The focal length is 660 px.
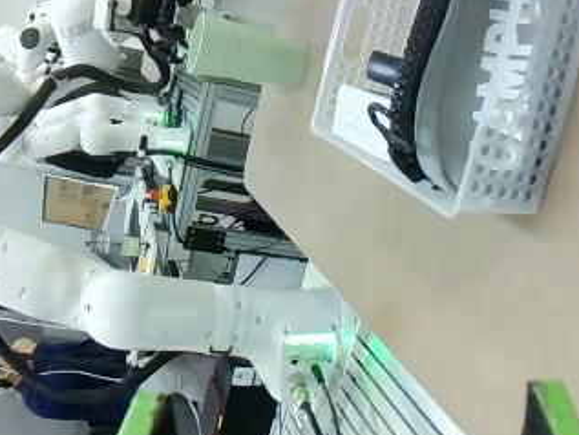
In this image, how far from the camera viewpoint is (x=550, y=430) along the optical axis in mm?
130

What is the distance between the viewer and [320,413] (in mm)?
1010

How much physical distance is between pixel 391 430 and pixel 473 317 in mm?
401

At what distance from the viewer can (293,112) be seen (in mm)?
946

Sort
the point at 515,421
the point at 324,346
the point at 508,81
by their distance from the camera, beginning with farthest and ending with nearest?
the point at 324,346
the point at 515,421
the point at 508,81

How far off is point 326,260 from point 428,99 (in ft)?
1.217

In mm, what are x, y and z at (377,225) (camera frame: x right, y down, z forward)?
(87, 8, 656)

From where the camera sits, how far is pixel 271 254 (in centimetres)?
278.9

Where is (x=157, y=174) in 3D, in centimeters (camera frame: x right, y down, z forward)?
(-55.5, -17.9, 274.3)

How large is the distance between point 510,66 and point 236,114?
237.2cm

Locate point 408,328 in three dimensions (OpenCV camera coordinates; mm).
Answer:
(105, 98, 575)

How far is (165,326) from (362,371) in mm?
287

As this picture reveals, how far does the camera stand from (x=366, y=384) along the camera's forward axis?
2.988 ft

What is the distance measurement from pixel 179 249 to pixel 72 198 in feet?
5.186

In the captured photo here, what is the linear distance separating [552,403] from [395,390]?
2.379ft

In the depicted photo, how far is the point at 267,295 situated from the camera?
1.002 m

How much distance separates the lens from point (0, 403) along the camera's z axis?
3751mm

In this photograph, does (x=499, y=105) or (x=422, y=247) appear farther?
(x=422, y=247)

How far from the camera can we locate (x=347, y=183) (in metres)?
0.739

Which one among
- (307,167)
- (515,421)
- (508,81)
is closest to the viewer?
(508,81)

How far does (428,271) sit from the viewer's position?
558 mm

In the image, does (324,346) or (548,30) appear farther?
(324,346)

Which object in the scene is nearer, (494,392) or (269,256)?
(494,392)
